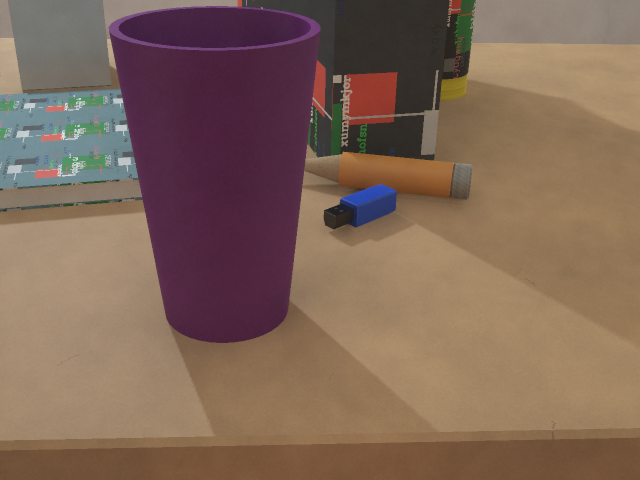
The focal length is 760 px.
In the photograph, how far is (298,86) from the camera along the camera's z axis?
0.762ft

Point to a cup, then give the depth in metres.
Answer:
(219, 157), 0.230 metres

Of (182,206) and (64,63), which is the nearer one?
(182,206)

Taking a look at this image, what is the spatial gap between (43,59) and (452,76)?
283 mm

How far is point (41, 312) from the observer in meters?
0.283

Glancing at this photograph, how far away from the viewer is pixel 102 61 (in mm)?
539

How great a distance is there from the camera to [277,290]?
0.880ft

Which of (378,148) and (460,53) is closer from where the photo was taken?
(378,148)

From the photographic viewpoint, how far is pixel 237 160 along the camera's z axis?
0.759 ft

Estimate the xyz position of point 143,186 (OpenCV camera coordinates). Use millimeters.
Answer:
(-58, -18, 250)

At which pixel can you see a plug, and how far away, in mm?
(361, 207), 348 mm

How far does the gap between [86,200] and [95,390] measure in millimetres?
148

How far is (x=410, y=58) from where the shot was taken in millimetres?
389

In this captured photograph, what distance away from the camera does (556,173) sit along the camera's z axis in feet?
1.370

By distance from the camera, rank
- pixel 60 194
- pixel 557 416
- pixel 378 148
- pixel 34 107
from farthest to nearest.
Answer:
pixel 34 107 → pixel 378 148 → pixel 60 194 → pixel 557 416

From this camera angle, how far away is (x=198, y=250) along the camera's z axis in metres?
0.248

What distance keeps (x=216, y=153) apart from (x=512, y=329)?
0.128m

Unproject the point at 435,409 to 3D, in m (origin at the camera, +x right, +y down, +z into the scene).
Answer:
(0.036, 0.053, 0.239)

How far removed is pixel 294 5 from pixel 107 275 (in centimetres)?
21.7
